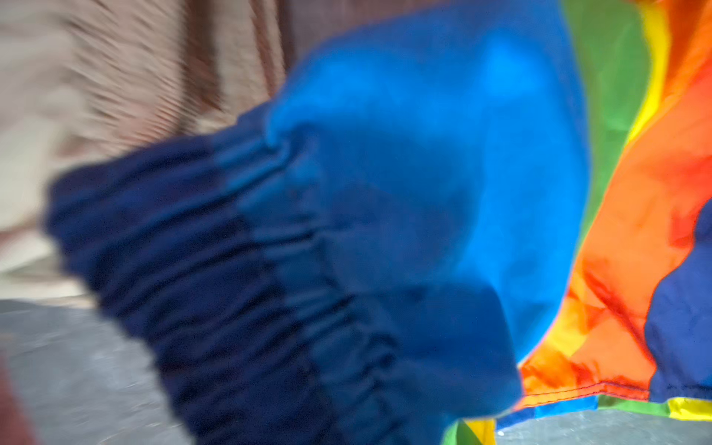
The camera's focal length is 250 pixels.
- Of the surface at (121, 82) and the surface at (648, 300), which one is farther from the camera?
- That's the surface at (648, 300).
- distance from camera to the surface at (101, 345) (mm)?
- Looks like 234 millimeters.
- Can you tell me which is farther away, the surface at (66, 312) or the surface at (125, 139)?
- The surface at (66, 312).
- Is the surface at (118, 40) out past 40 millimeters from the camera? Reply YES or NO.
- YES
- From the camera, how far is the surface at (160, 429) (mm)?
- It's about 261 millimeters away.
- Distance of the surface at (125, 139) relative to the surface at (66, 312) (mm)?
- About 228 millimeters.
